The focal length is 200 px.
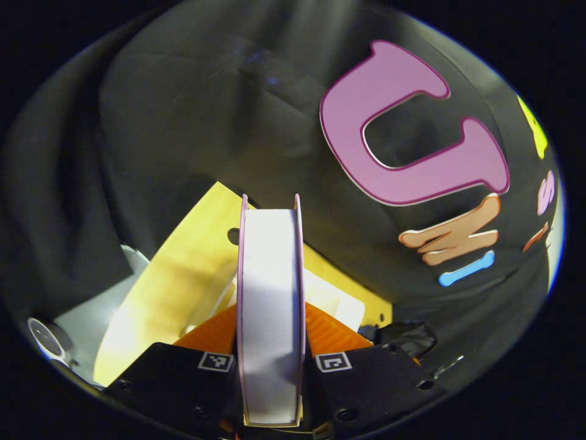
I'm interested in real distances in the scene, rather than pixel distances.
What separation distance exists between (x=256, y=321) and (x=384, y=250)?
1.456ft

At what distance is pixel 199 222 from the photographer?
37.6 cm

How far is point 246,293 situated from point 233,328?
2.8cm

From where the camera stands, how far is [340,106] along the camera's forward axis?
212 mm

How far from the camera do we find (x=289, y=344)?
0.092 metres

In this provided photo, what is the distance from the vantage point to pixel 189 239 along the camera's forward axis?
1.147ft

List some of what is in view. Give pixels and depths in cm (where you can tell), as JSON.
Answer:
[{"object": "yellow table", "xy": [176, 275], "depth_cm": 30.5}, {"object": "white bookshelf", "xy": [332, 299]}, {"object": "book", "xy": [270, 305], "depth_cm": 10.3}]

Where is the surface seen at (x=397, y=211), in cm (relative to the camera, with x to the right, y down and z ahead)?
(20.5, -1.9, 34.2)

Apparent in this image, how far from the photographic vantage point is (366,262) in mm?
529

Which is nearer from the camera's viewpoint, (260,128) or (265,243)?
(265,243)

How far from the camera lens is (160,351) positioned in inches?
2.18

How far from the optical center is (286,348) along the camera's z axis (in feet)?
0.296

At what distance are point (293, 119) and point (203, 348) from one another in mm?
300

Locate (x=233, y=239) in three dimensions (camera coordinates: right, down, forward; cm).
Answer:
(-13.3, 4.9, 41.9)

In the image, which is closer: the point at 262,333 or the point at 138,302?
the point at 262,333

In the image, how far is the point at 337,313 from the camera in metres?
0.328

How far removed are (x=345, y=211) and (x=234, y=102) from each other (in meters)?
0.298

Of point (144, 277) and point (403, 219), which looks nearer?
point (144, 277)
